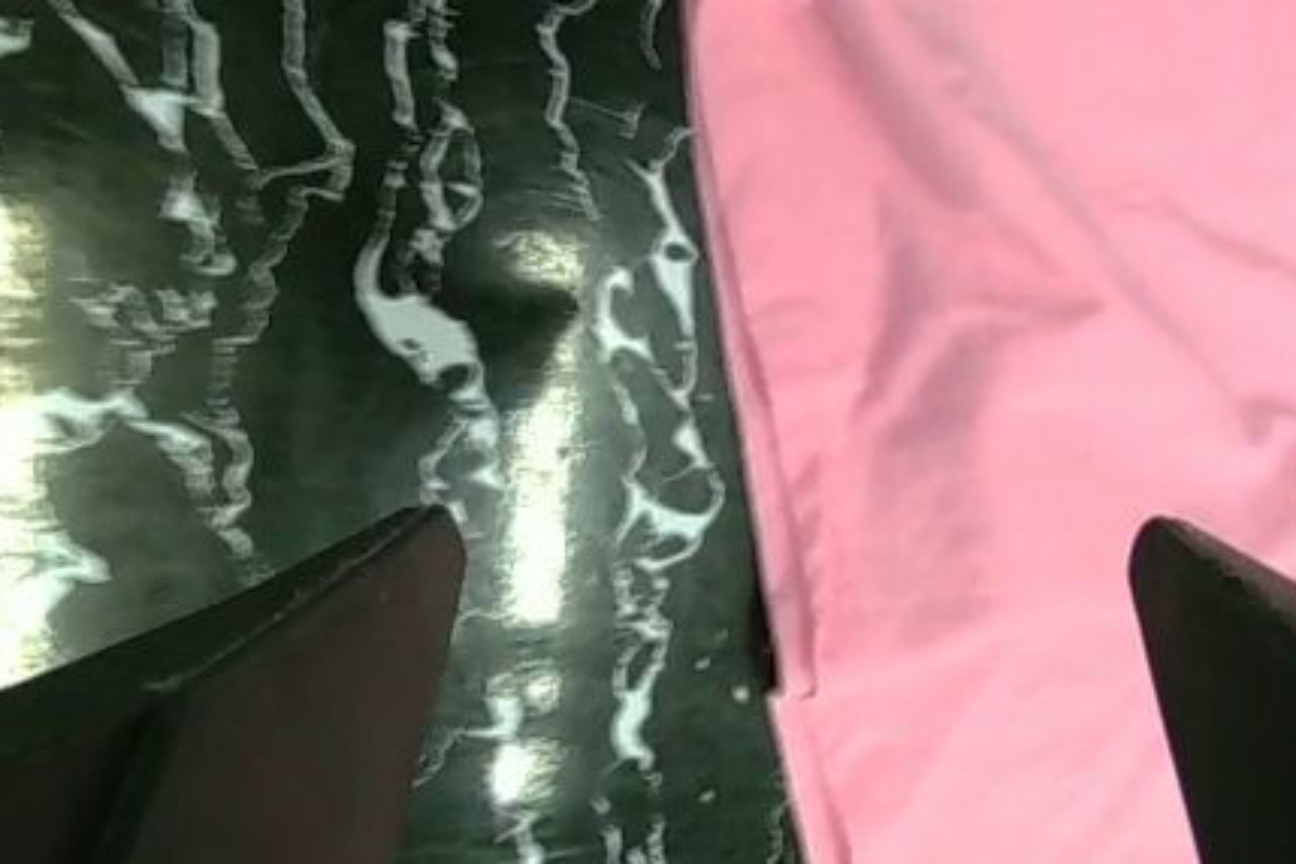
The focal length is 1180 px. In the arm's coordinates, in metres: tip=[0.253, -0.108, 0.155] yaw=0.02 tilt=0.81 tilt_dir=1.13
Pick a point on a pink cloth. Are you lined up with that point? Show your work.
Pink cloth: at (1285, 188)
Where the gripper would land if it went straight down: (539, 382)
Offset right in the picture: about 0.233 m
Offset up in the picture: about 0.051 m
Picture right, in the arm's axes = (cos(yaw), sin(yaw)) = (cos(0.02), sin(0.02)) = (1.000, 0.020)
Picture up, in the arm's axes = (-sin(yaw), cos(yaw)) = (-0.020, 1.000)
Move = offset right * picture right + offset up * picture up = 0.233 * (1.000, 0.020) + 0.051 * (-0.020, 1.000) = (0.232, 0.056) m
Goal = tip + move = (0.253, -0.108) + (0.232, 0.056) = (0.485, -0.052) m
Length of the move = sqrt(0.232^2 + 0.056^2) = 0.239 m
Lined up (within 0.02 m)? 0.239 >= 0.02, so no
